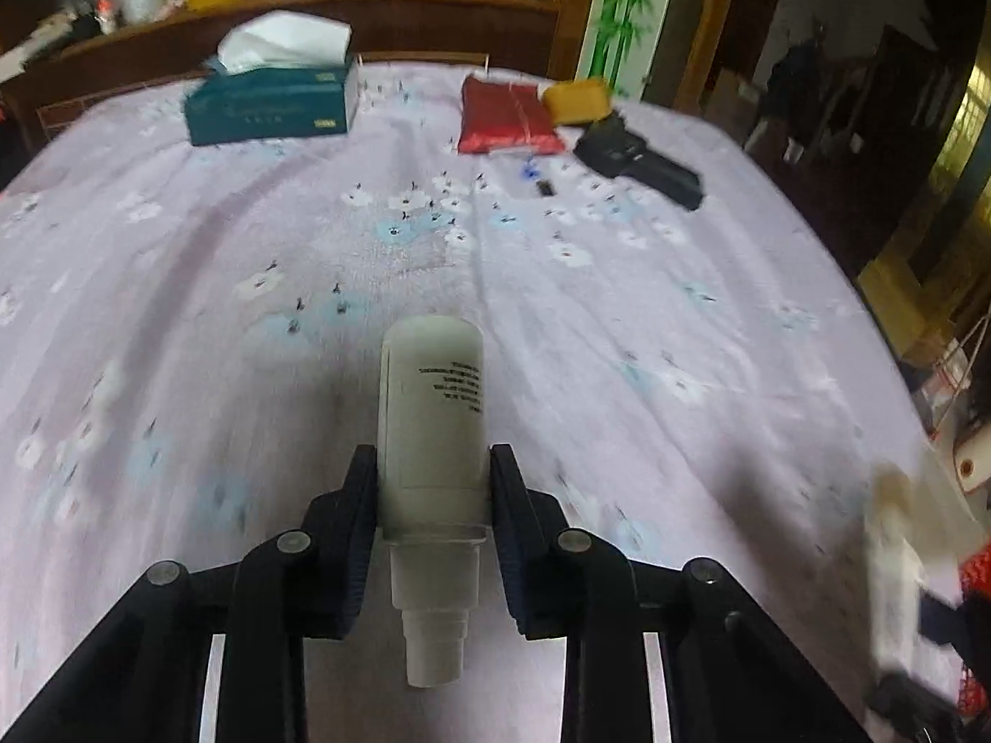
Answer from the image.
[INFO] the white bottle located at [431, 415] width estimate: 3 centimeters
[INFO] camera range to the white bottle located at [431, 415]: 10 centimeters
